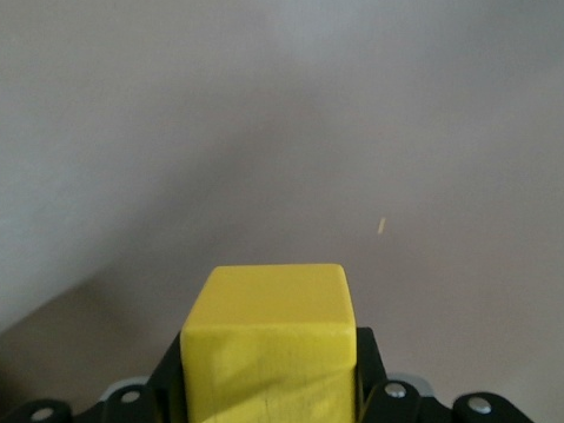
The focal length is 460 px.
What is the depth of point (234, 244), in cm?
40.6
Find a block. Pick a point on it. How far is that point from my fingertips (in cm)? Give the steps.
Where the fingertips would meet: pixel (275, 349), depth: about 16.4 cm
Block: pixel (267, 341), depth: about 12.8 cm
Forward = object depth - fingertip depth = 12.8 - 16.4 = -3.6 cm
Right of the fingertips: about 0.0 cm
Down from the fingertips: about -1.5 cm
Distance = sqrt(forward^2 + right^2 + down^2) = sqrt((-3.6)^2 + 0.0^2 + (-1.5)^2) = 3.9 cm
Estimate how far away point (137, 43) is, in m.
0.353
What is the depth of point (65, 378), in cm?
43.9
